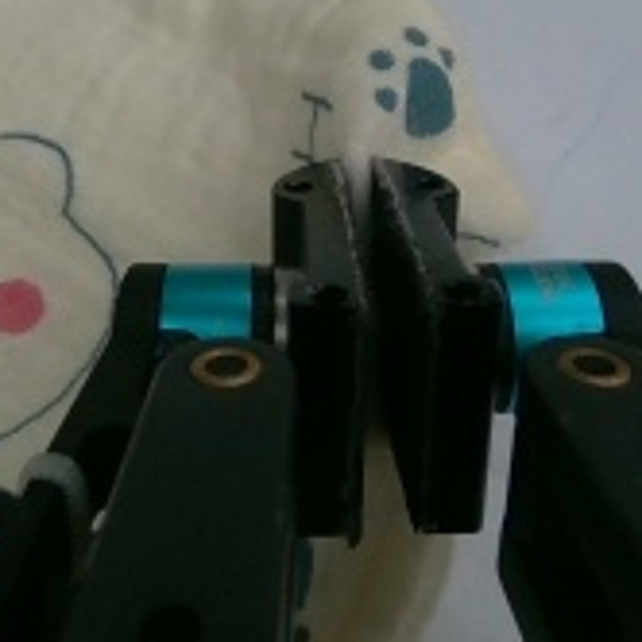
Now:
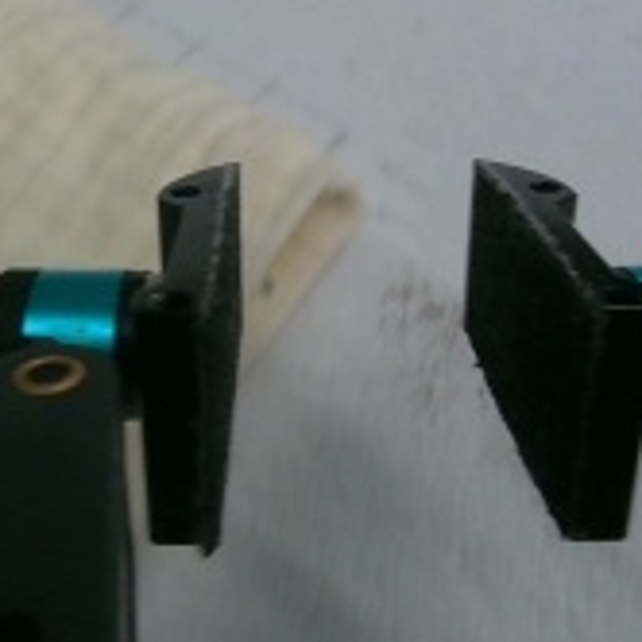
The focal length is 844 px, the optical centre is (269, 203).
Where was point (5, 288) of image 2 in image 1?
on the gripper
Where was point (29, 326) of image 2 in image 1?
on the gripper
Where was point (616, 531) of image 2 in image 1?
on the gripper
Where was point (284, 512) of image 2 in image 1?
out of view
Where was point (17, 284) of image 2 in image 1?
on the gripper
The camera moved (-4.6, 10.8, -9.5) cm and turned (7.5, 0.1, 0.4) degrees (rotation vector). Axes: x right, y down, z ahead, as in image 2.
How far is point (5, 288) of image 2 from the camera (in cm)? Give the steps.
Same point in image 1: it moves with the camera, so can't triangulate
Depth by eye ~ 8.2 cm
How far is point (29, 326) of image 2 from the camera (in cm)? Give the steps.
Same point in image 1: it moves with the camera, so can't triangulate
Depth by eye ~ 7.8 cm
